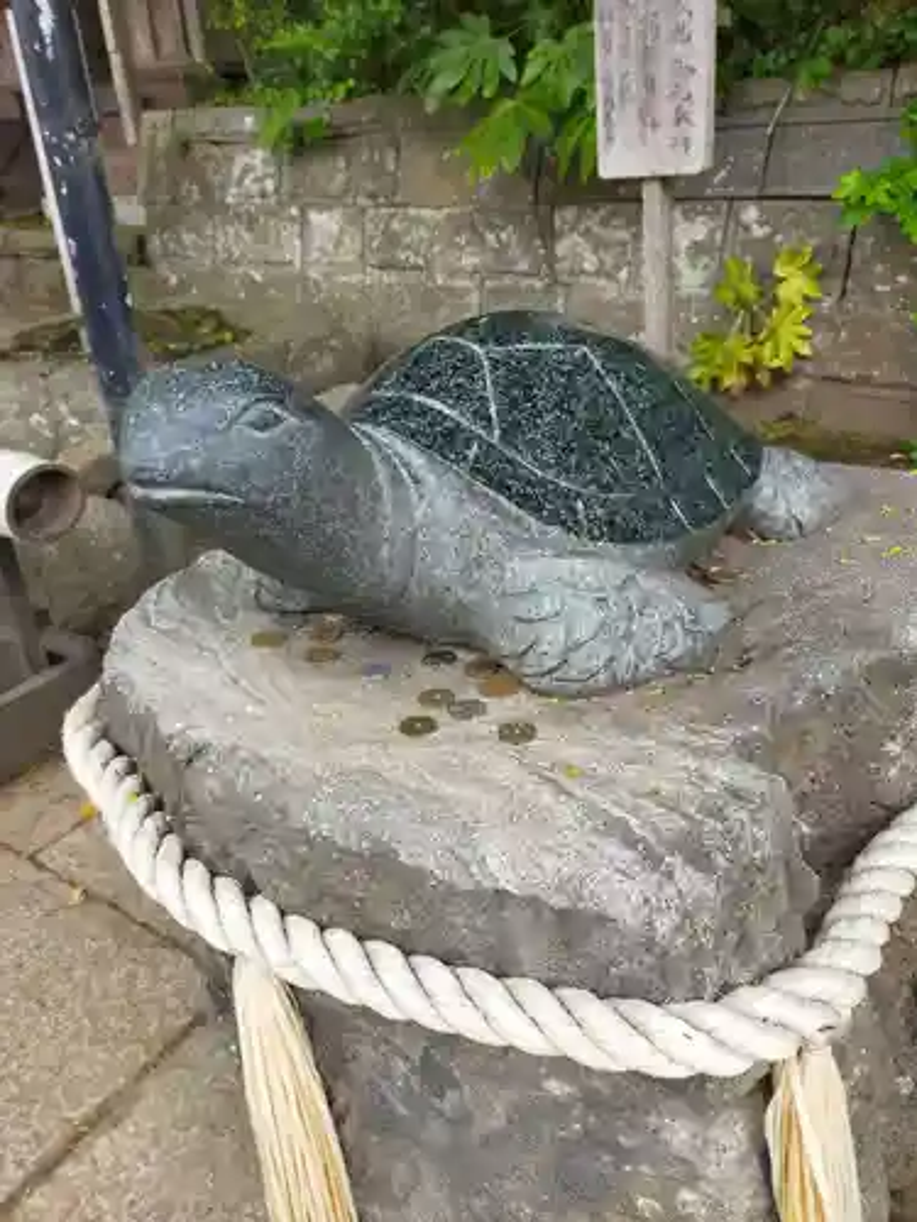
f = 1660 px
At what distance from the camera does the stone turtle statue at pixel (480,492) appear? 104.3 cm
